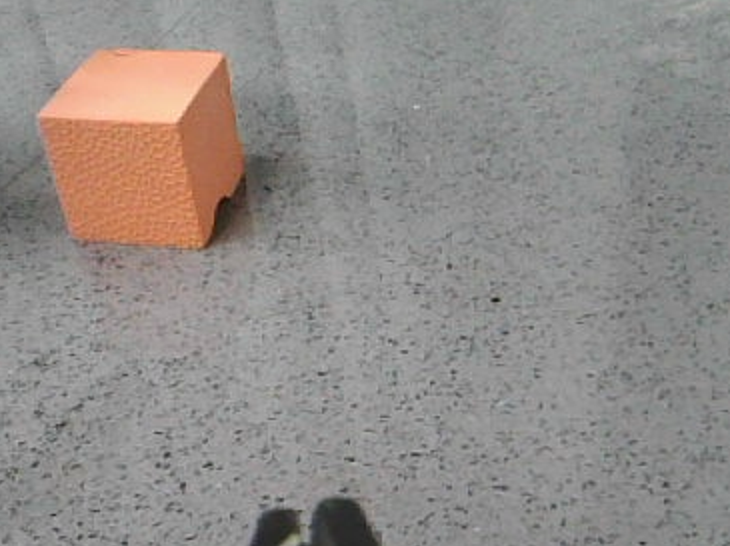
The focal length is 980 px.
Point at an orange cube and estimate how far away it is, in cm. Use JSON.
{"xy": [141, 139], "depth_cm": 38.0}
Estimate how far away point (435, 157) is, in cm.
45.0
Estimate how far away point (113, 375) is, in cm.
35.2
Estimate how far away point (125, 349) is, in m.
0.364
